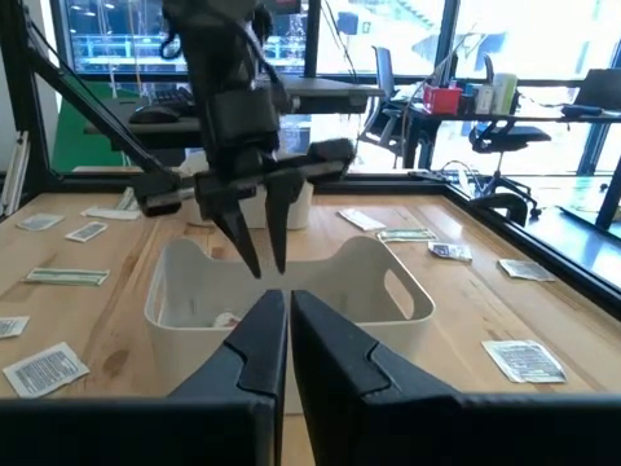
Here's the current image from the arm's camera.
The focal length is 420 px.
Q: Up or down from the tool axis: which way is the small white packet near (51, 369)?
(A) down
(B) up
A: A
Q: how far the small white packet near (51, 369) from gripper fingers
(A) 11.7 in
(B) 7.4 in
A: A
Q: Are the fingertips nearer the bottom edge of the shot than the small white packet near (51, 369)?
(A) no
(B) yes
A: A
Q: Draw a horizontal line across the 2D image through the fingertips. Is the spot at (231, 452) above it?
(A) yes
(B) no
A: B
